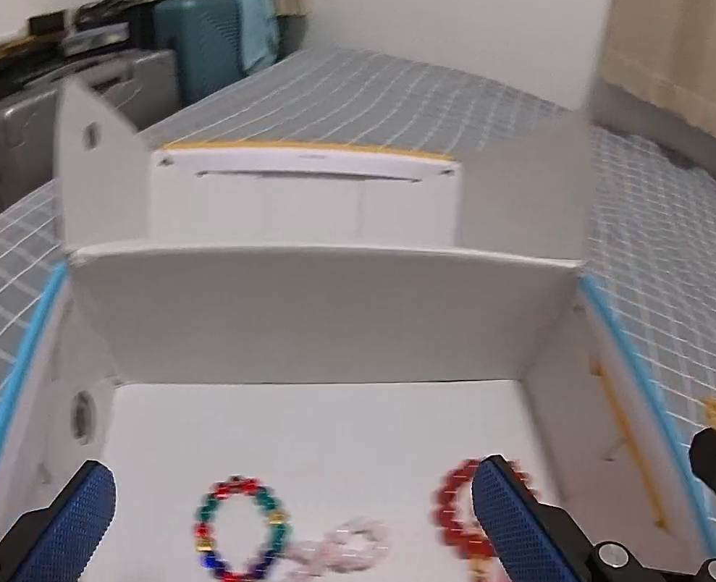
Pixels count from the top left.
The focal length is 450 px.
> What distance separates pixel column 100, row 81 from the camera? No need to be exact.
672 millimetres
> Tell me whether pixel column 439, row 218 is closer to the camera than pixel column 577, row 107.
yes
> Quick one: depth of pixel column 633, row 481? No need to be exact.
210 millimetres
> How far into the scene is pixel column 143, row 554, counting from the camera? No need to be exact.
204 millimetres
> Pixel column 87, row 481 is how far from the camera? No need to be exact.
82 millimetres
